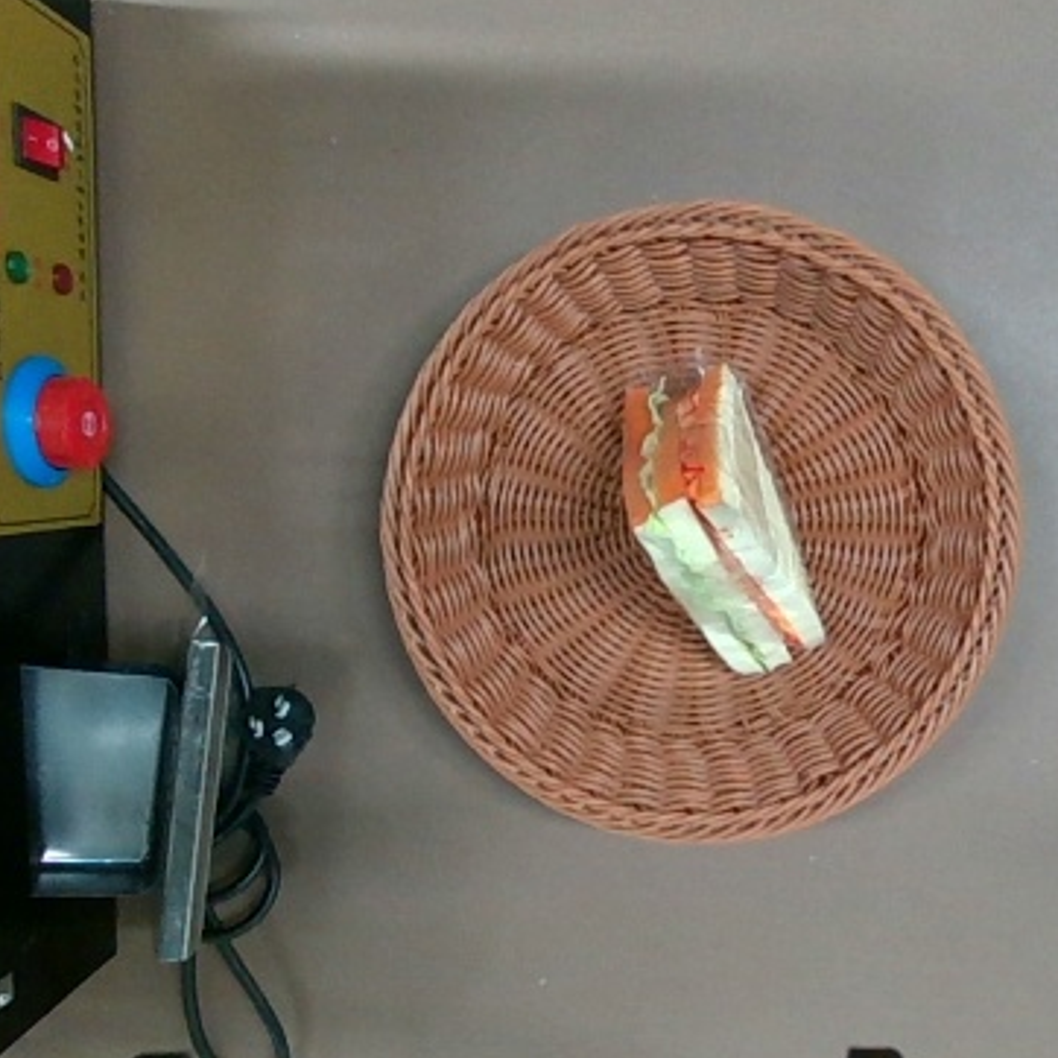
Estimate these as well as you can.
Prompt: Because of the triangular sandwich, which side of the frame is the risky lane, right or left?
Response: right

Prompt: Which half of the picture would contain the triangular sandwich, right or left, after a flip that keeps the left and right edges where they are?
Response: right

